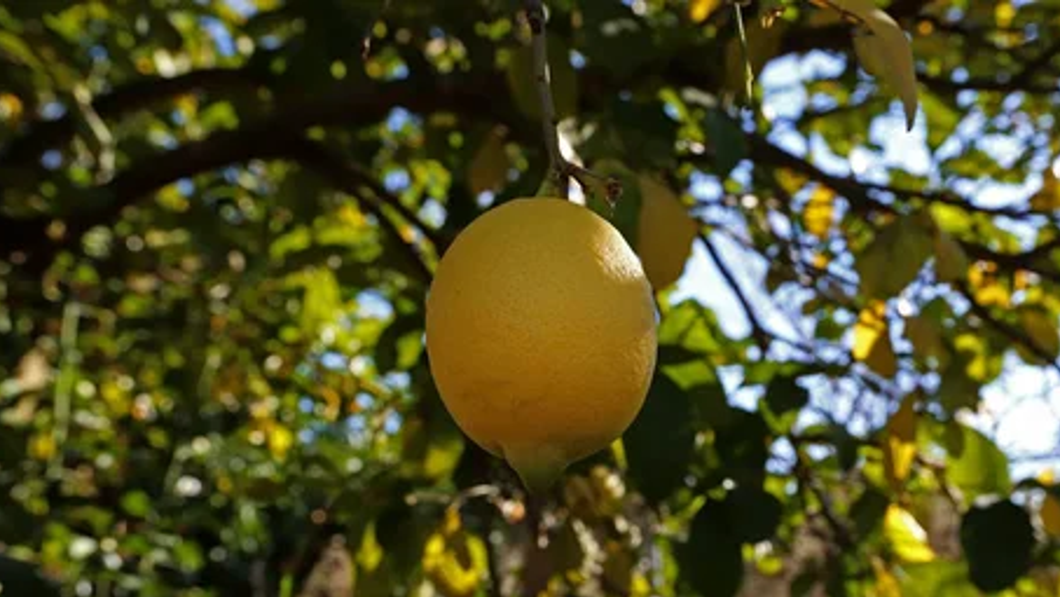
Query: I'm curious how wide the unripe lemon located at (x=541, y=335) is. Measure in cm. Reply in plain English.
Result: The unripe lemon located at (x=541, y=335): about 6.7 cm.
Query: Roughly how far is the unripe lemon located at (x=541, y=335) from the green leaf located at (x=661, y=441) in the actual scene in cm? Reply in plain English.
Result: I'd say 27.8 cm.
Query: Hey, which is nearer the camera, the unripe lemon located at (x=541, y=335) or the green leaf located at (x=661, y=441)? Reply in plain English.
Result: Looks like the unripe lemon.
